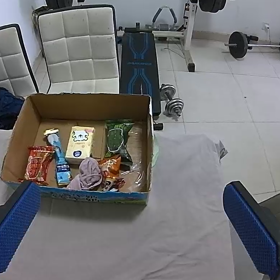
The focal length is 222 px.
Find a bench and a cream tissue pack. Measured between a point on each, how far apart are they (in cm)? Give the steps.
Bench: at (140, 69), depth ≈ 165.8 cm
Cream tissue pack: at (81, 145), depth ≈ 53.7 cm
Gap in the image plane ≈ 48.2 cm
Depth gap = 165.8 − 53.7 = 112.1 cm
Total distance = √(gap in the image plane² + depth gap²) = √(48.2² + 112.1²) = 122.0 cm
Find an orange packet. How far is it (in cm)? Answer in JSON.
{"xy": [110, 167], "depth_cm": 49.4}
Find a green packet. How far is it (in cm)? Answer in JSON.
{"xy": [117, 139], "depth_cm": 54.1}
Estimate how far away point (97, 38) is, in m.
1.049
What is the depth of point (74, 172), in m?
0.536
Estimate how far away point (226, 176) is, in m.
1.273
